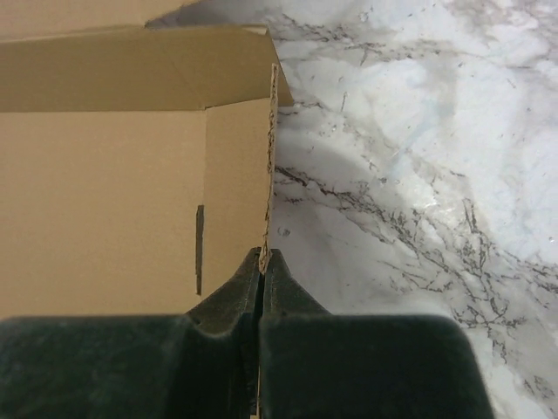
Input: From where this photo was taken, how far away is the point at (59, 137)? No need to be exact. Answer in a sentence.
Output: In this image, the depth of the point at (59, 137) is roughly 0.25 m.
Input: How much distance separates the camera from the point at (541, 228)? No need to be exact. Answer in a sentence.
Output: The point at (541, 228) appears at a camera distance of 0.19 m.
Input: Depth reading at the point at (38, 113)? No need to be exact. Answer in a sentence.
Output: The point at (38, 113) is at a depth of 0.25 m.
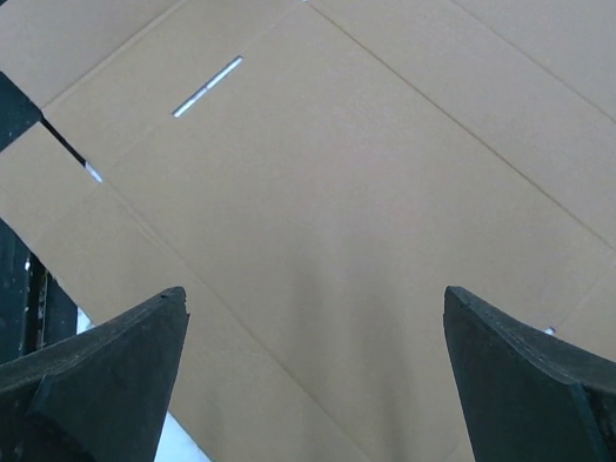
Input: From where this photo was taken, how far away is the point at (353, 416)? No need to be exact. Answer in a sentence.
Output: In this image, the depth of the point at (353, 416) is roughly 0.24 m.
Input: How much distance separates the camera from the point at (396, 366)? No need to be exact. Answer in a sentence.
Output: The point at (396, 366) appears at a camera distance of 0.25 m.
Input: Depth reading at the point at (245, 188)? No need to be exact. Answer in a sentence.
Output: The point at (245, 188) is at a depth of 0.29 m.
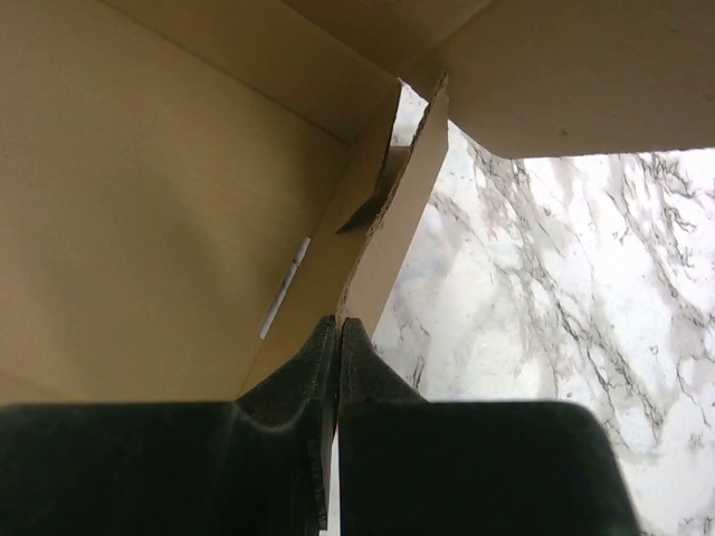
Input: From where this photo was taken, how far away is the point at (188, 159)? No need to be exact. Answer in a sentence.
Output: In this image, the depth of the point at (188, 159) is roughly 0.23 m.
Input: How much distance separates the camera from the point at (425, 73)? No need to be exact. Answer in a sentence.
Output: The point at (425, 73) appears at a camera distance of 0.19 m.
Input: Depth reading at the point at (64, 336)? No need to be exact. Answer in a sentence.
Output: The point at (64, 336) is at a depth of 0.20 m.
